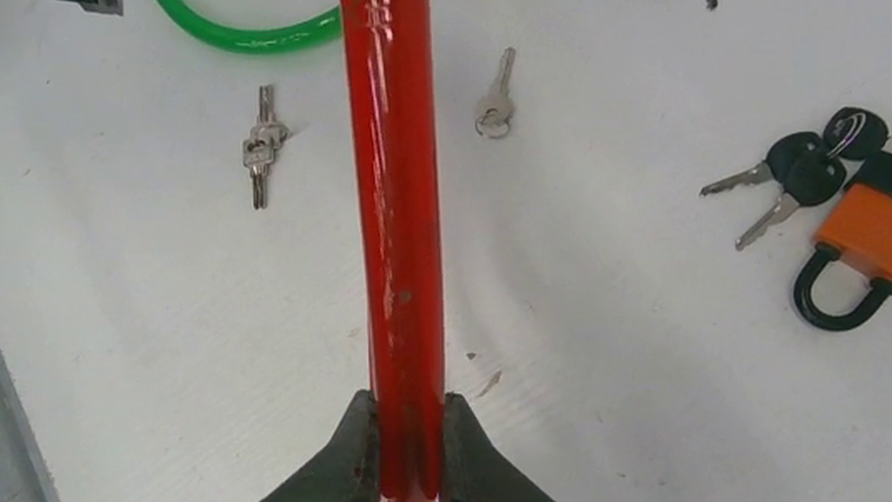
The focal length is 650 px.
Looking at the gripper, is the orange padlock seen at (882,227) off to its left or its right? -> Going by the photo, right.
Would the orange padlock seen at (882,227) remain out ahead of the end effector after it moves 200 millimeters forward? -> No
